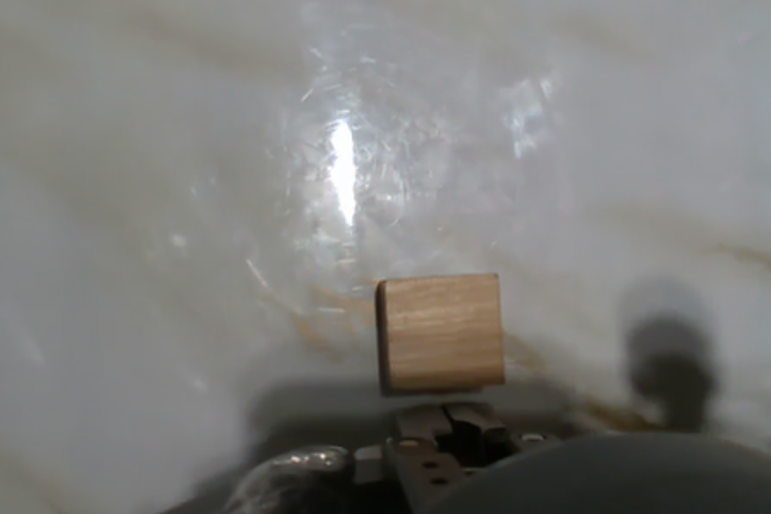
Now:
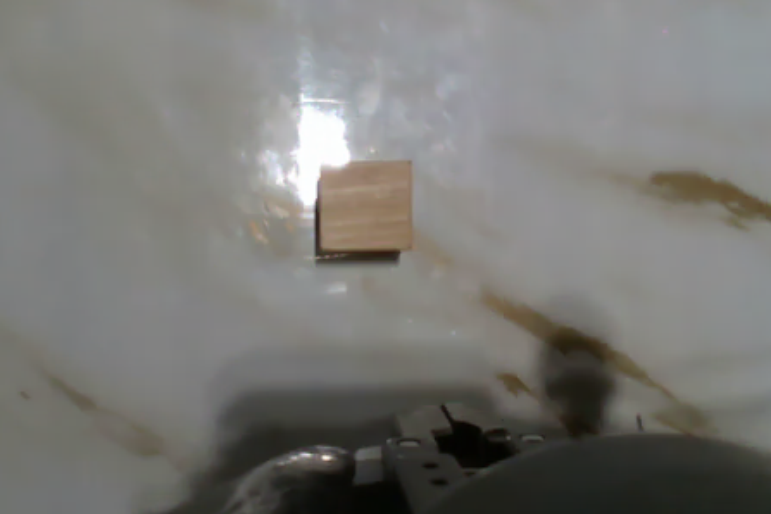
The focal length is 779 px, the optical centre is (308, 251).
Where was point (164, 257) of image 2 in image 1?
[197, 367]
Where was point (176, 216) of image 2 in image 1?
[209, 317]
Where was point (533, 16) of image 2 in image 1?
[627, 60]
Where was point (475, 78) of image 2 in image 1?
[559, 137]
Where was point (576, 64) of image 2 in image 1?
[683, 115]
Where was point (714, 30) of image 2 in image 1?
out of view
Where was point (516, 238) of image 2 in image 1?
[619, 329]
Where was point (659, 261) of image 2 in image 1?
out of view
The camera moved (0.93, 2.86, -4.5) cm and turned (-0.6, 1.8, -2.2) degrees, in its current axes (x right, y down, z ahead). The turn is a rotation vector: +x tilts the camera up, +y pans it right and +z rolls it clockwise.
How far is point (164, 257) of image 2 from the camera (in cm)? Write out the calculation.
Match in image 1: (197, 367)
Lens distortion: small
With the camera's turn undone = (197, 367) rotated by (0.6, -1.8, 2.2) degrees = (168, 354)
Shift in y = 354 - 257 = 97 px
Pixels from centre = 354 - 251 = 103 px
Depth = (focal length * move down - pixels from centre * move ahead) / shift = (779 * 2.86 - 103 * (-4.5)) / 97 = (2227.94 - (-463.5)) / 97 = 2691.44 / 97 = 27.7 cm
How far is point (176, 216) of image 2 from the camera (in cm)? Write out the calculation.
Match in image 1: (209, 317)
Lens distortion: small
With the camera's turn undone = (209, 317) rotated by (0.6, -1.8, 2.2) degrees = (182, 305)
Shift in y = 305 - 216 = 89 px
Pixels from centre = 305 - 251 = 54 px
Depth = (focal length * move down - pixels from centre * move ahead) / shift = (779 * 2.86 - 54 * (-4.5)) / 89 = (2227.94 - (-243)) / 89 = 2470.94 / 89 = 27.8 cm
